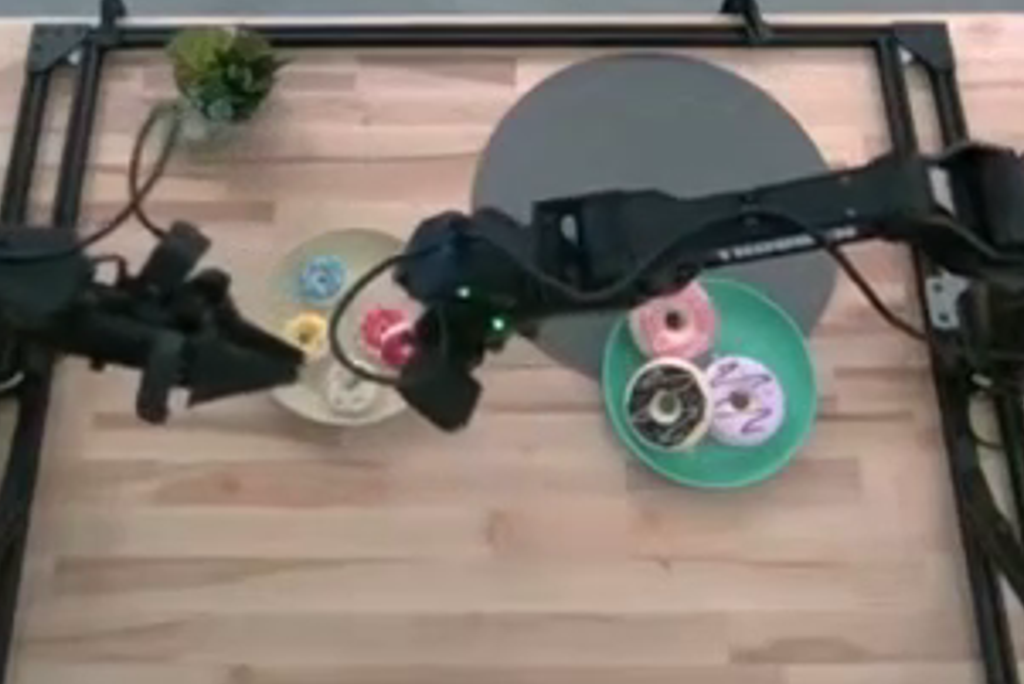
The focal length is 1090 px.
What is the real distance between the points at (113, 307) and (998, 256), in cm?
59.0
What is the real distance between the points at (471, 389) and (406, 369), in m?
0.05
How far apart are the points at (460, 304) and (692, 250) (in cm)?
19.3
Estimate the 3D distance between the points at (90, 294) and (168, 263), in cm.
6.6
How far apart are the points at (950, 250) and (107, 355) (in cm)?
57.5
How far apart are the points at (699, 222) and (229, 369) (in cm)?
34.6
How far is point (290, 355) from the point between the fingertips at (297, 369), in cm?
1.6
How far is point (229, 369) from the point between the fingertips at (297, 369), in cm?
5.3
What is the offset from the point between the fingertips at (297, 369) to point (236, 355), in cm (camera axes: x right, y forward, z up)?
-3.8, -3.4, 1.5
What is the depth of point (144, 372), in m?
0.71
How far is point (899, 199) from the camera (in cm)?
66.3
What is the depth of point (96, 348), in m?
0.78
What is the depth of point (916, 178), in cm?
66.9
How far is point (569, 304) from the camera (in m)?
0.73
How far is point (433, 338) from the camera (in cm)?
85.6
